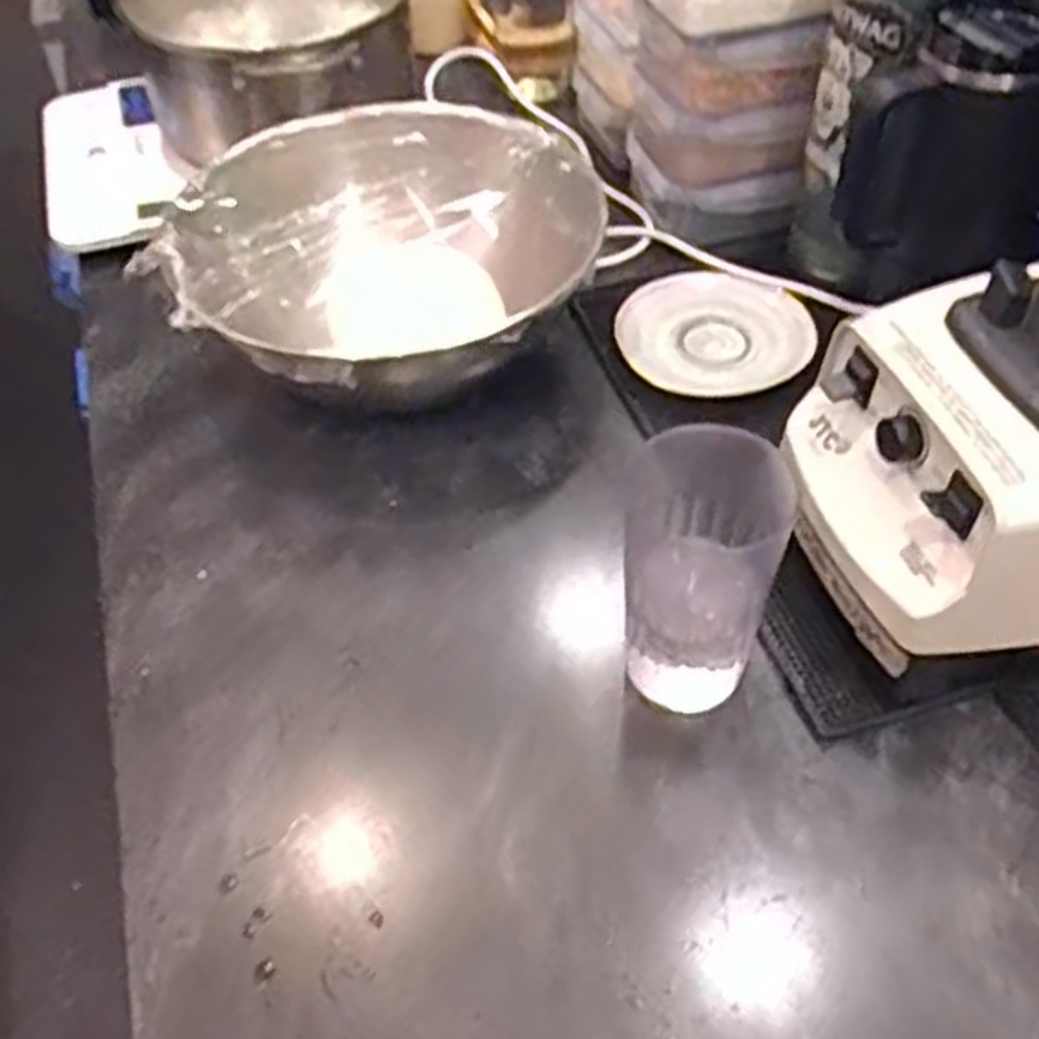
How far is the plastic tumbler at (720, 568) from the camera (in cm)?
61.9
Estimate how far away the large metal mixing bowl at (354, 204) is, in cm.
84.3
